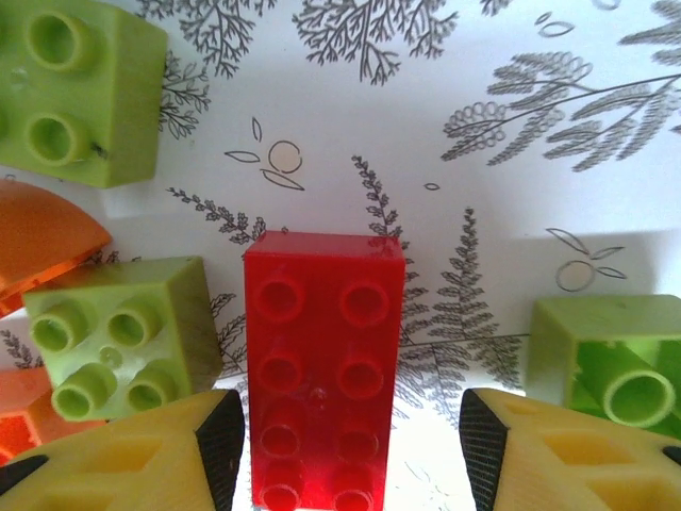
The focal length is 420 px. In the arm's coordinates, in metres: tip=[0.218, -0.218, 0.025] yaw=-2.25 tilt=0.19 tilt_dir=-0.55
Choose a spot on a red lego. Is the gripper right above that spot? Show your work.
Red lego: at (321, 362)
Spot straight below the gripper: (352, 407)
Error right in the image ≈ -0.006 m
Error up in the image ≈ 0.014 m
Image right, in the arm's axes = (cos(yaw), sin(yaw)) = (cos(-2.25), sin(-2.25)) = (-0.628, -0.778)
Image up, in the arm's axes = (-sin(yaw), cos(yaw)) = (0.778, -0.628)
Move = error right · image right + error up · image up = -0.006 · (-0.628, -0.778) + 0.014 · (0.778, -0.628) = (0.015, -0.004) m
Goal = tip + move = (0.218, -0.218) + (0.015, -0.004) = (0.233, -0.222) m
Length of the move = √(0.015² + (-0.004)²) = 0.016 m
Lined up (within 0.02 m)? 0.016 < 0.02, so yes
